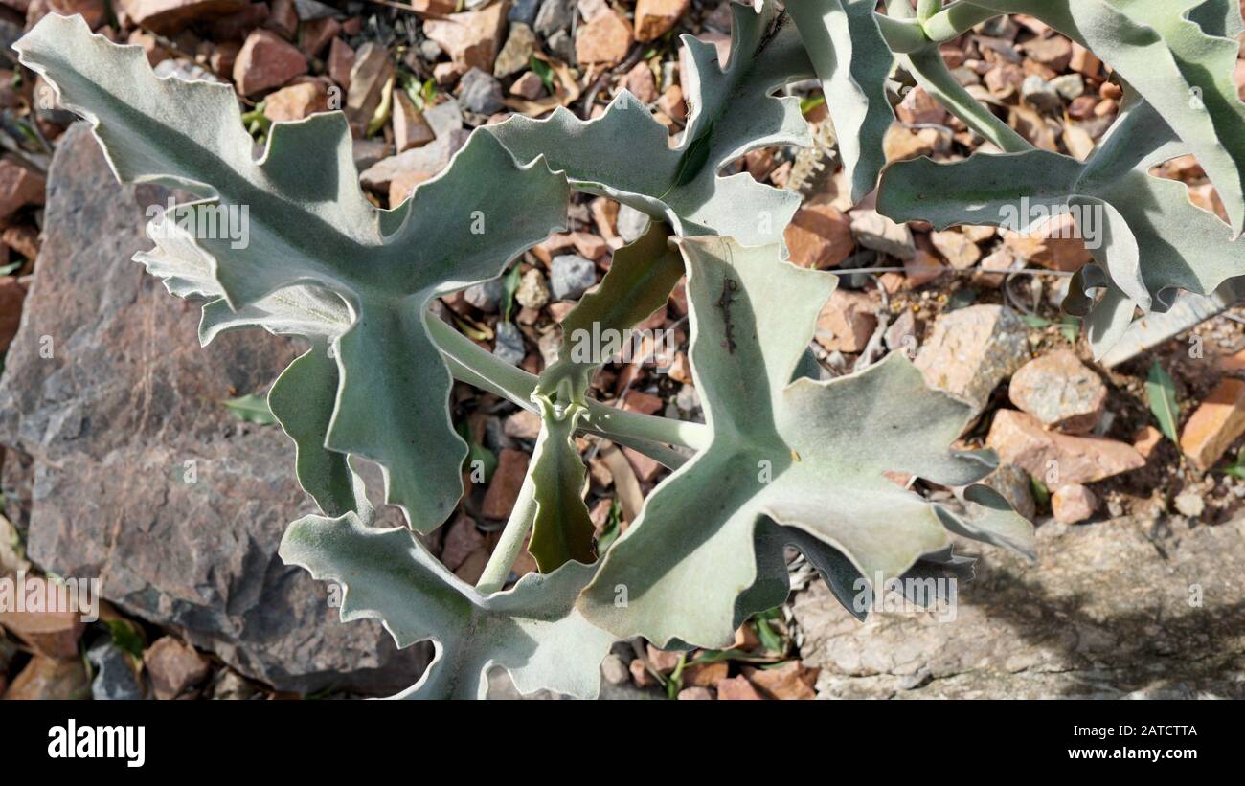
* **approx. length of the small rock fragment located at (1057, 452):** 52 mm
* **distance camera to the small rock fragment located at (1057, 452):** 460 mm
